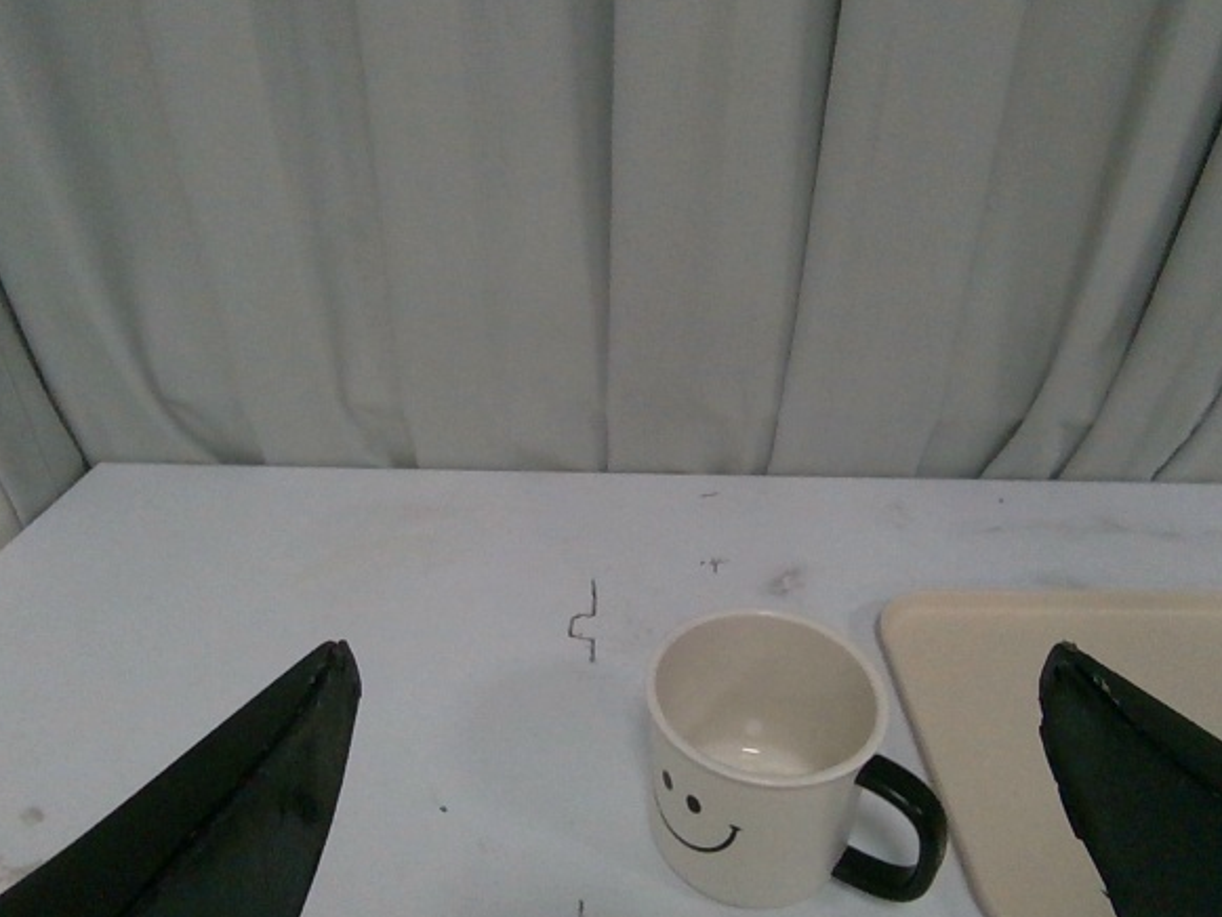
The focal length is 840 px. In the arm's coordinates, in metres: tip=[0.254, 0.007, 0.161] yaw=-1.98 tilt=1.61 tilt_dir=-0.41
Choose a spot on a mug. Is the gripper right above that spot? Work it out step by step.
Mug: pixel (766, 707)
Spot straight below the gripper: below the picture
Offset right in the picture: about 0.072 m
Offset up in the picture: about 0.219 m
Picture right, in the arm's axes = (cos(yaw), sin(yaw)) = (cos(-1.98), sin(-1.98)) = (-0.398, -0.917)
Picture up, in the arm's axes = (-sin(yaw), cos(yaw)) = (0.917, -0.398)
Move = offset right * picture right + offset up * picture up = 0.072 * (-0.398, -0.917) + 0.219 * (0.917, -0.398) = (0.172, -0.153) m
Target = tip + move = (0.254, 0.007) + (0.172, -0.153) = (0.426, -0.146) m
Length of the move = sqrt(0.172^2 + (-0.153)^2) = 0.230 m
Lined up (within 0.02 m)? 0.230 >= 0.02, so no
